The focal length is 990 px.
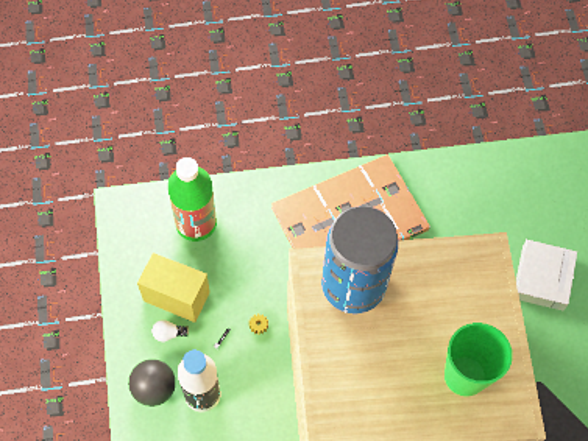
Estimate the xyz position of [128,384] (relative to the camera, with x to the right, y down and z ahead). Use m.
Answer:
(-0.233, 0.231, 1.383)

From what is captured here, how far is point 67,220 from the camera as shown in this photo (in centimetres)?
229.0

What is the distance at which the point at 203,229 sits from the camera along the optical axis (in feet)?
4.91

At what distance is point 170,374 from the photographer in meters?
1.38

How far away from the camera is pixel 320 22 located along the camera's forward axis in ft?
8.32

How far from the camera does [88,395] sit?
211.4 cm

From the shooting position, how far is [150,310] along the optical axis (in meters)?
1.48

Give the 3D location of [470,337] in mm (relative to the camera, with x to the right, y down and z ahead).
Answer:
(206, 137, 1166)

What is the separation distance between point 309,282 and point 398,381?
0.17 metres

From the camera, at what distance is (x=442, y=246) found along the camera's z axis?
50.46 inches

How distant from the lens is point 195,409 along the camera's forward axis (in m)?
1.40

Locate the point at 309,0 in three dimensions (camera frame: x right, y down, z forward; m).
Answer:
(0.039, -0.559, 2.565)

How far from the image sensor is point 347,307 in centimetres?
121.9

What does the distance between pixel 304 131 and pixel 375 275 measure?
1.31 meters
